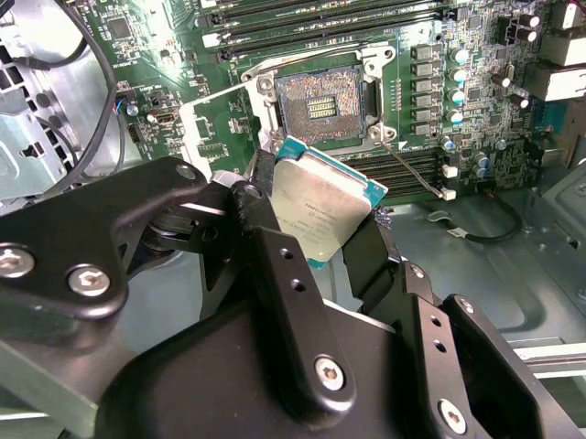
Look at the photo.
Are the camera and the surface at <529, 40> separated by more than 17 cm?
Yep
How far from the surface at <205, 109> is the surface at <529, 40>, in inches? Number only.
8
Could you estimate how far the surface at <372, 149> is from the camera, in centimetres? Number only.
27
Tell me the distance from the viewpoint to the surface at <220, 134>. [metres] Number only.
0.27
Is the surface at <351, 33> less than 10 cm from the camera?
Nope
